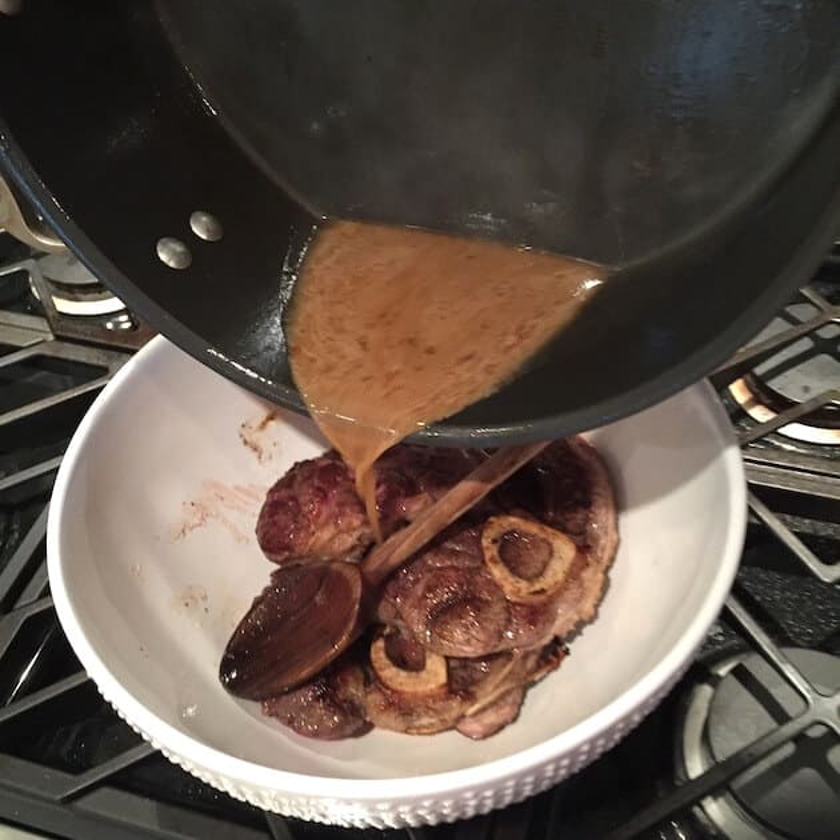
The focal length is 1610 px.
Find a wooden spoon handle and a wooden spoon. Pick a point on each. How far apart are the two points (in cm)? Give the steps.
Wooden spoon handle: pixel (447, 510), depth ≈ 66.5 cm
Wooden spoon: pixel (339, 594), depth ≈ 68.1 cm
Gap across the image ≈ 5.8 cm
Depth gap = 68.1 − 66.5 = 1.6 cm
Distance = √(gap across the image² + depth gap²) = √(5.8² + 1.6²) = 6.0 cm
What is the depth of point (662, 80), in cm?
57.8
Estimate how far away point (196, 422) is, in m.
0.74
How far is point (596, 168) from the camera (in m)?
0.61
